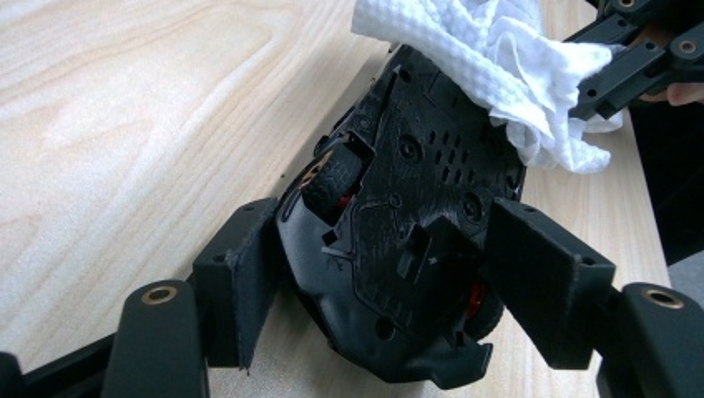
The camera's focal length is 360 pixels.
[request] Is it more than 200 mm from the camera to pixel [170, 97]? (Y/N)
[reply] N.
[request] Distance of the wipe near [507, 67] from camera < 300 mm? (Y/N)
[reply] Y.
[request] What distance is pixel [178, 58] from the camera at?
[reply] Approximately 134 mm.
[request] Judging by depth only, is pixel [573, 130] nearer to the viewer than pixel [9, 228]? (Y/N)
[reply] N.
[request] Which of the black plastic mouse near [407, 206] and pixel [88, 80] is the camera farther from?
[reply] Pixel [88, 80].
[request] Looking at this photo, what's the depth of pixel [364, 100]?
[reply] Approximately 91 mm.
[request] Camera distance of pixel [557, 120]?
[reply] Approximately 117 mm.
